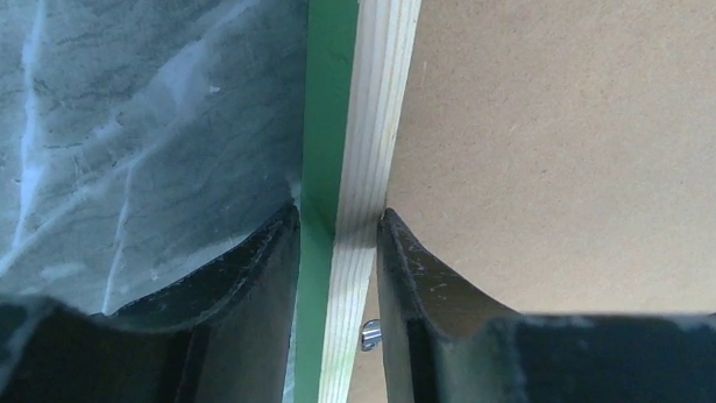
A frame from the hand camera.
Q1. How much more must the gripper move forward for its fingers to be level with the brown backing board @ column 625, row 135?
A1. 4.6cm.

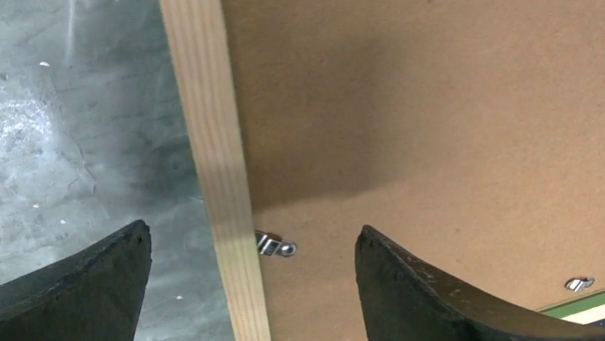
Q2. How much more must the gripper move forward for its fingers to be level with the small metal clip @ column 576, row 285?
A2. 3.6cm.

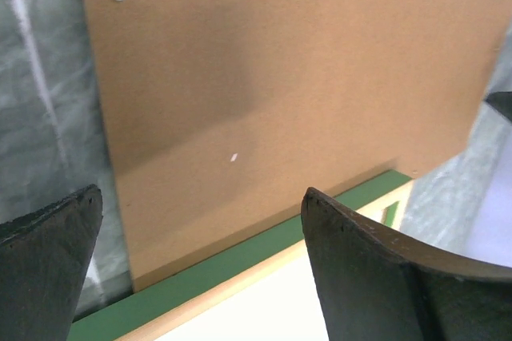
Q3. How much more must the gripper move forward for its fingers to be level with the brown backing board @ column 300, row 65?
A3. 7.8cm.

